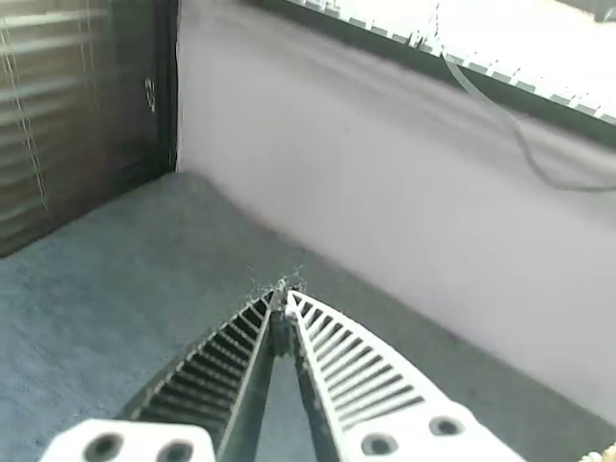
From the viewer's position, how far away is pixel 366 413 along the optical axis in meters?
0.08

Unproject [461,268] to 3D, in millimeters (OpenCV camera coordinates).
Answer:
(174, 40, 493)

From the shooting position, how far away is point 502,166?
1.331 feet

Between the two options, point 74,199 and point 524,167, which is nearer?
point 524,167

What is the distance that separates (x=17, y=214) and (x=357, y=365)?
0.54 m

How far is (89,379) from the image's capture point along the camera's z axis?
16.14 inches

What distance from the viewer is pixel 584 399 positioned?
19.29 inches

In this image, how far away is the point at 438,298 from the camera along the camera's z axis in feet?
1.76

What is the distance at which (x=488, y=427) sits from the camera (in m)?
0.46

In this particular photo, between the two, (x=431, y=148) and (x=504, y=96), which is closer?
(x=504, y=96)

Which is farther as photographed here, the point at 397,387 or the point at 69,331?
the point at 69,331

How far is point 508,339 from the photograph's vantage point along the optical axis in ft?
1.66

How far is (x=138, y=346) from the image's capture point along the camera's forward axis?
0.44 meters

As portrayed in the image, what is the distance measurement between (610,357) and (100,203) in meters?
0.64

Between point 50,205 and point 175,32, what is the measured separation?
26.6cm

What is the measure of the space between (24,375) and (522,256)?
0.49 meters

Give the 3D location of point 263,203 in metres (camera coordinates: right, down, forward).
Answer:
(-0.064, -0.042, 0.625)

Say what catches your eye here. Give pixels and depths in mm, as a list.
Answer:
- pale wall (404, 184): 478 mm
- dark cabinet (77, 106): 511 mm
